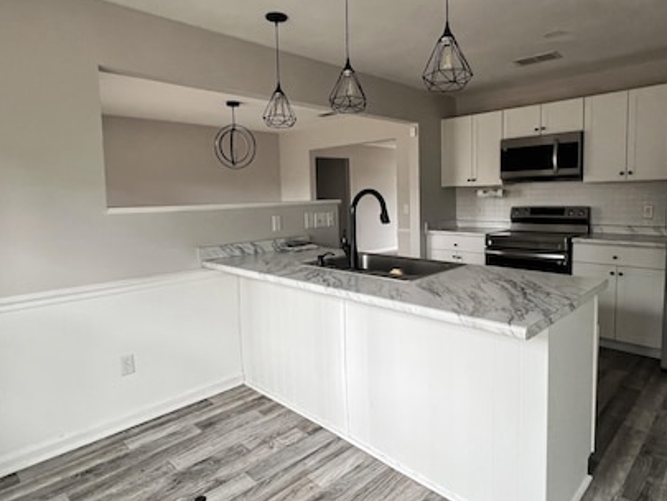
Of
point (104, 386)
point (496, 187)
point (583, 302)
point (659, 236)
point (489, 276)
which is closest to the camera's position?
point (583, 302)

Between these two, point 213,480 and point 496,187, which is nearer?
point 213,480

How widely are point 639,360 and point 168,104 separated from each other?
17.7 ft

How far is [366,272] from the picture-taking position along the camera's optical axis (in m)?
2.45

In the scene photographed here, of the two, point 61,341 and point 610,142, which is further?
point 610,142

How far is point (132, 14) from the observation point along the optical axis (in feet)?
8.15

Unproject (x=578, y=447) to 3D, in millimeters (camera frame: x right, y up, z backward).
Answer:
(1101, -869, -1861)

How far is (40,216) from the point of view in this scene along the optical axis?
2.30m

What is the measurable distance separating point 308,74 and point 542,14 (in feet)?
5.64

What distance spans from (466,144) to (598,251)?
1705 millimetres

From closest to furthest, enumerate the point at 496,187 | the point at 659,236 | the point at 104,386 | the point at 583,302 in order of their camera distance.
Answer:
the point at 583,302, the point at 104,386, the point at 659,236, the point at 496,187

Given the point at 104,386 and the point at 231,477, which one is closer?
the point at 231,477

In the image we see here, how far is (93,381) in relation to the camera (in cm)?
256

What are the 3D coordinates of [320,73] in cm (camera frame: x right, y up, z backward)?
(-9, 146, -342)

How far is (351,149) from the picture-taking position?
7.92 m

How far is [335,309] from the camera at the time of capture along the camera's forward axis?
2.32m

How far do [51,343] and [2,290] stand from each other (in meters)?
0.37

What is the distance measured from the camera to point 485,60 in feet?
11.1

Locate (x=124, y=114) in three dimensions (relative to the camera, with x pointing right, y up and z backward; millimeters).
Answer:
(-2750, 1836, -5792)

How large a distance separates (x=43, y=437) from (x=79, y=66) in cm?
199

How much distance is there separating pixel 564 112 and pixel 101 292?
3.90 m

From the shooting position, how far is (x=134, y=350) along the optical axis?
8.87 feet

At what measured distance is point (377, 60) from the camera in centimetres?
340
